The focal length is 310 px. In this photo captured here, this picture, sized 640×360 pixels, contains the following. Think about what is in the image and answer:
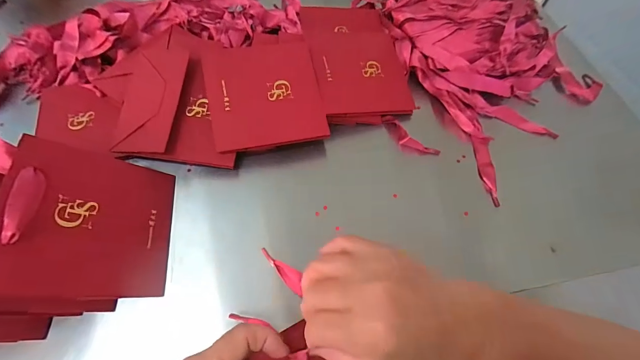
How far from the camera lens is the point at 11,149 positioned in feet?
0.872

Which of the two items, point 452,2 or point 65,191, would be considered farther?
point 452,2

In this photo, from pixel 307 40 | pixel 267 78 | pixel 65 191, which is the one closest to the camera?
pixel 65 191

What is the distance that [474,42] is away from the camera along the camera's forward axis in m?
0.454

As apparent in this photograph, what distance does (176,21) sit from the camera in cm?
44.9

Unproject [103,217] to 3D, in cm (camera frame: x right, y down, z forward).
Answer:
(-20.7, 3.6, 29.3)

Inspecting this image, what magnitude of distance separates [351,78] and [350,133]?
0.077 meters

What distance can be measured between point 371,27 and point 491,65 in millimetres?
206

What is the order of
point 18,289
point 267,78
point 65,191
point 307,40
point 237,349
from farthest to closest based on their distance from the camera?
point 307,40 > point 267,78 > point 65,191 > point 18,289 > point 237,349

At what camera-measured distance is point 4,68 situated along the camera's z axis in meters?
0.432

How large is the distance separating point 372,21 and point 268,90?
270 mm

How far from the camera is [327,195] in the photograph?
0.440 m

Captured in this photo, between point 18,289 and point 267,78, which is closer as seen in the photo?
point 18,289

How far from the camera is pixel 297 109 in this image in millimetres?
389

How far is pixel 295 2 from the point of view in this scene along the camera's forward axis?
52.5cm

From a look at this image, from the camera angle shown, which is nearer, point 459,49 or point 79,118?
point 79,118

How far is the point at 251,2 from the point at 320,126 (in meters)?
0.287

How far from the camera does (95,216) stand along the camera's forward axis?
288mm

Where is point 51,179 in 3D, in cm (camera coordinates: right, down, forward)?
(-23.6, 0.0, 27.0)

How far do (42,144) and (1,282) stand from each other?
12.5cm

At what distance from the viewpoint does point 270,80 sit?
1.286ft

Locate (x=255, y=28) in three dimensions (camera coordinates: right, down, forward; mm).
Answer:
(-101, -240, 484)

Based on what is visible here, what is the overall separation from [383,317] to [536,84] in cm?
45.9
